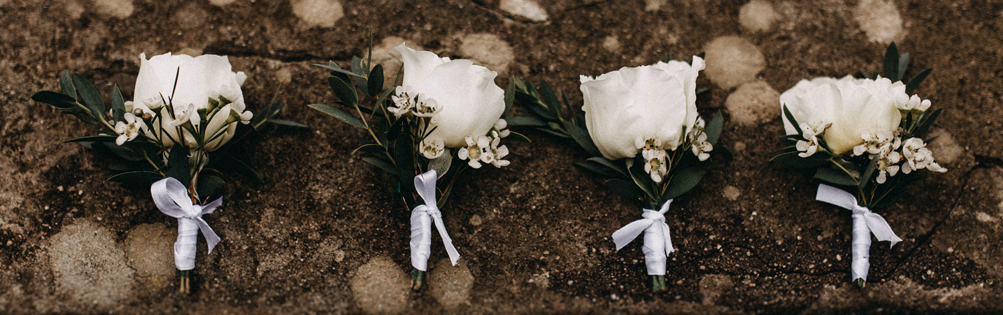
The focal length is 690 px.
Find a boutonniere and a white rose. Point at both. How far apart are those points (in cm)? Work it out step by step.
Boutonniere: pixel (172, 138), depth ≈ 26.6 cm
White rose: pixel (844, 107), depth ≈ 27.8 cm
Gap in the image plane ≈ 26.5 cm
Depth gap = 27.8 − 26.6 = 1.2 cm
Total distance = √(gap in the image plane² + depth gap²) = √(26.5² + 1.2²) = 26.5 cm
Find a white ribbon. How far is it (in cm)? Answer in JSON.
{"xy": [426, 224], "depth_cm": 27.6}
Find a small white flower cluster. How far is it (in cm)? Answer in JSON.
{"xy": [894, 156], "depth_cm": 26.9}
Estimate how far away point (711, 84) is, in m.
0.321
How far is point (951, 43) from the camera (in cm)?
32.8
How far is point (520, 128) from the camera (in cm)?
30.8
